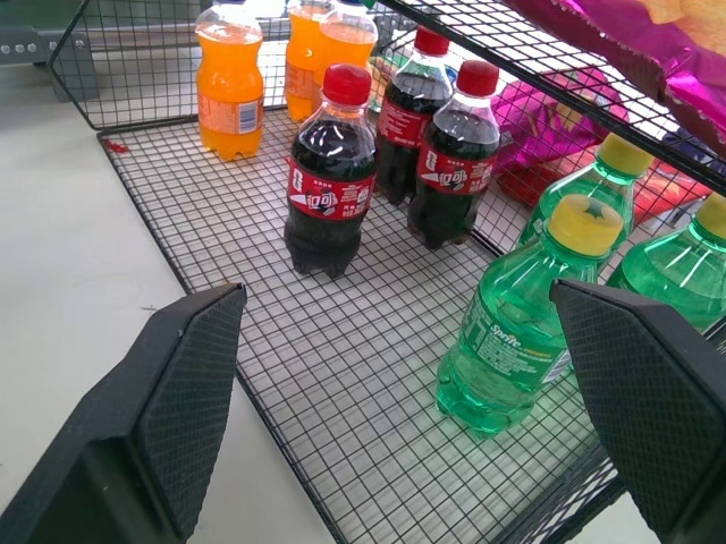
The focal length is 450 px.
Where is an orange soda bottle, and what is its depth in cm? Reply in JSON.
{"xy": [228, 31], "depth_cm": 37.9}
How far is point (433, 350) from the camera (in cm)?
33.3
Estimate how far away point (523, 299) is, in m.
0.22
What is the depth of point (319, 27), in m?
0.44
